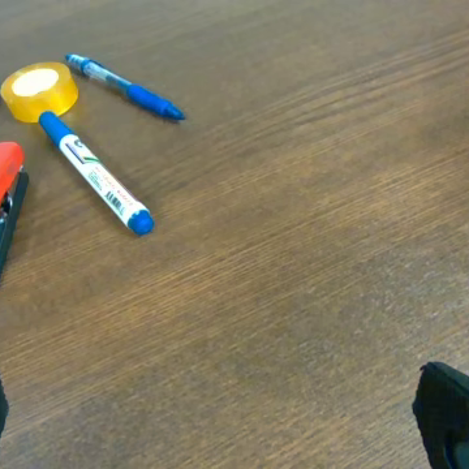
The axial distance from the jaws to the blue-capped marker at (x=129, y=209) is 16.0 cm.
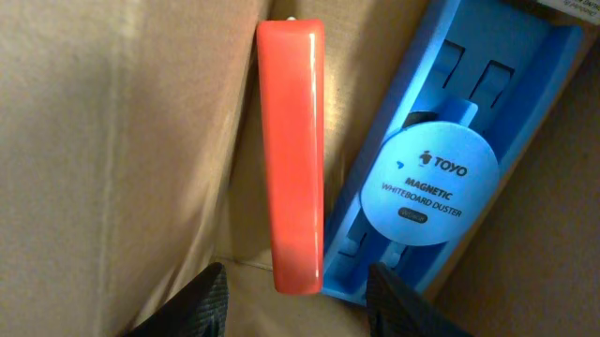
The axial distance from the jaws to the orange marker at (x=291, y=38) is 3.1 cm.
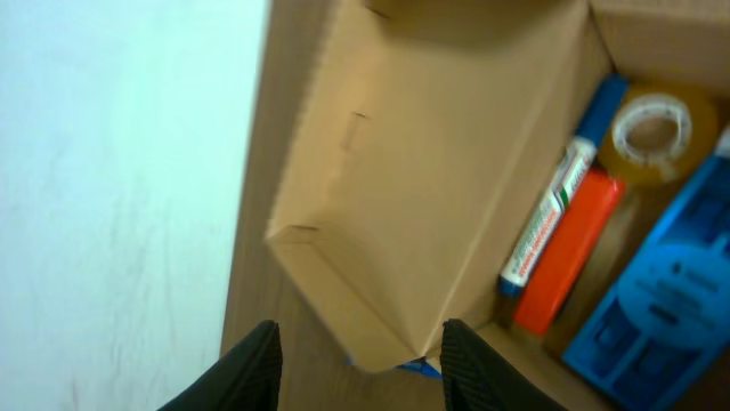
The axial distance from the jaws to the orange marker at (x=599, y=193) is 12.0 cm.
